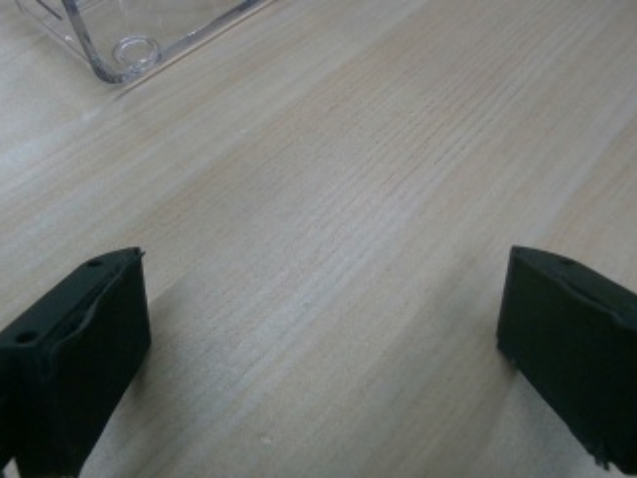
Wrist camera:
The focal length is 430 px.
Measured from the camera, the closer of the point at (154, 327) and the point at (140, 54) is the point at (154, 327).
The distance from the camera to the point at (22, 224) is twelve centimetres.
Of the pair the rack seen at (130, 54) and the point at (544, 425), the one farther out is the rack seen at (130, 54).
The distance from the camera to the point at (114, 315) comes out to seven centimetres.
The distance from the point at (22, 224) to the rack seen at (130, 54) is eight centimetres.
